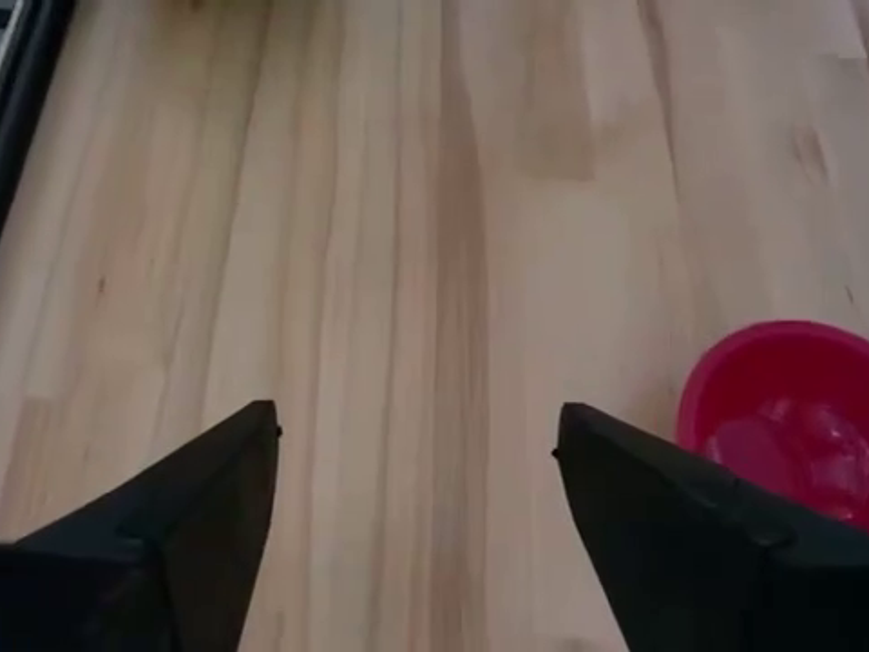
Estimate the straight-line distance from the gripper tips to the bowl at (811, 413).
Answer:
26.4 cm.
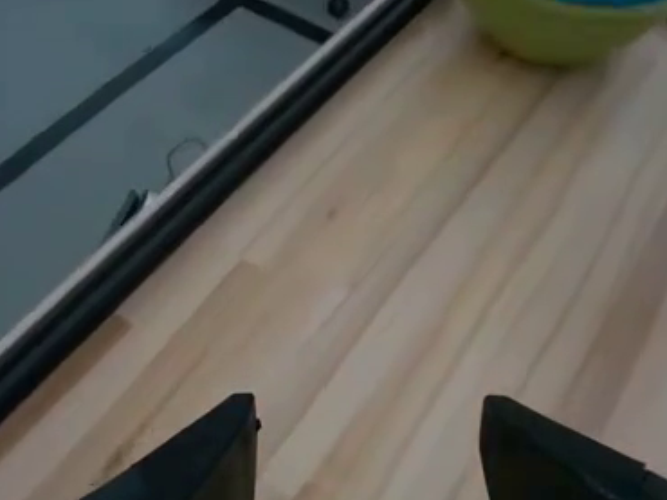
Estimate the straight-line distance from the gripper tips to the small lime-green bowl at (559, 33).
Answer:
41.3 cm.
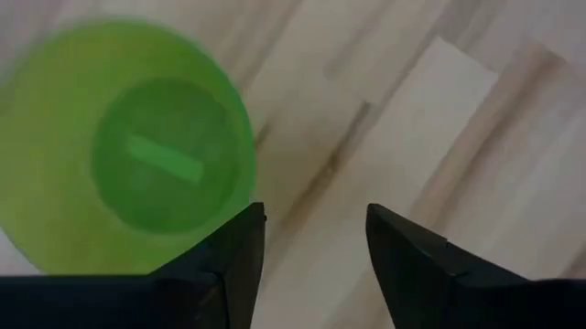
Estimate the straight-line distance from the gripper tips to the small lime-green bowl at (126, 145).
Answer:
11.5 cm.
